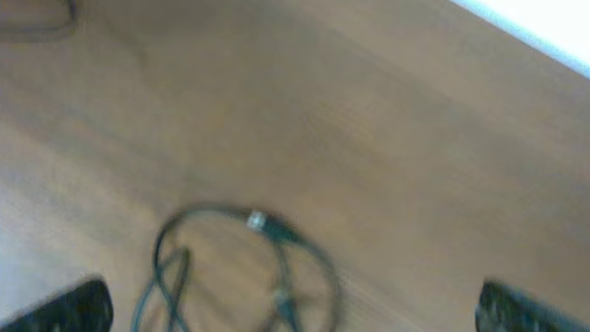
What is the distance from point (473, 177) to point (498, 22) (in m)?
0.211

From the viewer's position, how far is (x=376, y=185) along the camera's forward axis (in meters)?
0.388

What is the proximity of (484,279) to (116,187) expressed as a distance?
0.371 m

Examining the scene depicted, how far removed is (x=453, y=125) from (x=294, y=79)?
0.184 meters

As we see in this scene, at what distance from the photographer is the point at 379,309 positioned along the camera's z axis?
35.7 cm

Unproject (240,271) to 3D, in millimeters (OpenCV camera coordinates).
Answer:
(-50, 97, 350)

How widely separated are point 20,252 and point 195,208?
15.4cm

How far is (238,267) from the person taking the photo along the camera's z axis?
350 mm

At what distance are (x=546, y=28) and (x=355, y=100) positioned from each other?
0.892 ft

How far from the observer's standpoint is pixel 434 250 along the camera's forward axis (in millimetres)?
379

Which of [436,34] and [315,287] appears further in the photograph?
[436,34]

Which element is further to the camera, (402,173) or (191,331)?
(402,173)

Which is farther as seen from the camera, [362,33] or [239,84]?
[362,33]

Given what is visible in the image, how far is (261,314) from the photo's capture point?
0.342 m

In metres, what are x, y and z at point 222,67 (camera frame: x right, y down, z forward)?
(-0.077, -0.105, 0.400)

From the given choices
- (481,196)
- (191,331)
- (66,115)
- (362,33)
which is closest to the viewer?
(191,331)

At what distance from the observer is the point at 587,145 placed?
17.14 inches

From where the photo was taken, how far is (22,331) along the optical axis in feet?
0.218

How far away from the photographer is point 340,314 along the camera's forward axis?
35.1cm

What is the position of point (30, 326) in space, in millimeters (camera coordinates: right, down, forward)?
(-48, 29, 68)

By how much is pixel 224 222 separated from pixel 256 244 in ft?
0.119

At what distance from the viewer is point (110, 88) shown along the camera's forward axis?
1.241 feet

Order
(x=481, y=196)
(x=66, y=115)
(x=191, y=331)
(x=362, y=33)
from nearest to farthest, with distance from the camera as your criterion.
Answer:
(x=191, y=331)
(x=66, y=115)
(x=481, y=196)
(x=362, y=33)
